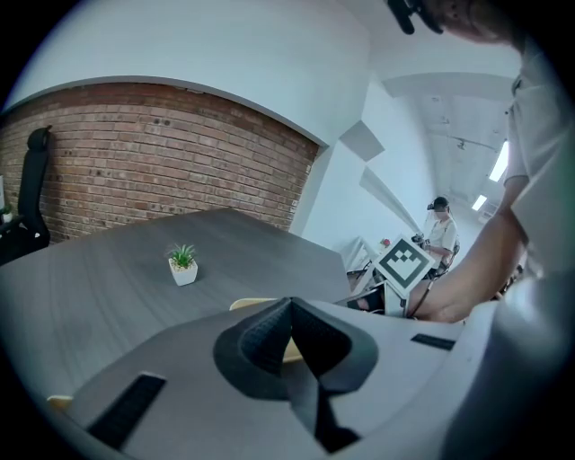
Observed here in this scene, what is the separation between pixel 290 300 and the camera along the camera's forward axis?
101mm

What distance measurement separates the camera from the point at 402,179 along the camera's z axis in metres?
1.467

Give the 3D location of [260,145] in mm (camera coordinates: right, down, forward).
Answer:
(-185, -587, 819)

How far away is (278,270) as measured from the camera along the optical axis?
0.427 metres

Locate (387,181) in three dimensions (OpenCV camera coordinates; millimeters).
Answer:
(1187, -586, 1335)

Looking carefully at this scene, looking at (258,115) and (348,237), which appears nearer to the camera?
(258,115)

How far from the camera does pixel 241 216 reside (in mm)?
818

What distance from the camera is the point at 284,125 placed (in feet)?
2.687

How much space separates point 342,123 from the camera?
2.603ft

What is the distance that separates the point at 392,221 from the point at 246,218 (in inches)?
95.79

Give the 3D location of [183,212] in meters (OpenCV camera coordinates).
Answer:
(-0.694, -0.127, 0.773)

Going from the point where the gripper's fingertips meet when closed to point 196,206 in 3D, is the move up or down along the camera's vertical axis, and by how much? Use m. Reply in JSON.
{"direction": "up", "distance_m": 0.222}

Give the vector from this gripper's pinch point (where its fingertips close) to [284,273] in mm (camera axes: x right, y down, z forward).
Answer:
(-18, 83, 314)

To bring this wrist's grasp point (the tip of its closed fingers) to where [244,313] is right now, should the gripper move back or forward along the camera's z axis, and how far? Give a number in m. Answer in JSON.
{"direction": "back", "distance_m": 0.032}

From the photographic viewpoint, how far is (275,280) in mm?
377

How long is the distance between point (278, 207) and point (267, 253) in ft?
2.130

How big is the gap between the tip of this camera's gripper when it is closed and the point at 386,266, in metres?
0.134

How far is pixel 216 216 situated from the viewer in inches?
25.93

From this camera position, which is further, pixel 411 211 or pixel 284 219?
pixel 411 211

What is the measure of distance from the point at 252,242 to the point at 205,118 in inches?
31.85

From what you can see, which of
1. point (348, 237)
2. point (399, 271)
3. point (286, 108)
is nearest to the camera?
point (399, 271)

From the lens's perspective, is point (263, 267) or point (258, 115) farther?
point (258, 115)

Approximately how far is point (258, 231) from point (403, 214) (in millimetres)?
2661

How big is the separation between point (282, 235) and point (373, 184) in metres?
1.373

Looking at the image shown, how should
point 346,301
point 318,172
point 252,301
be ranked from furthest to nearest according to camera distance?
point 318,172
point 252,301
point 346,301

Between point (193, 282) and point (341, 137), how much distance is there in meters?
1.151

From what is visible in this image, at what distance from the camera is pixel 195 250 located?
36.5 cm
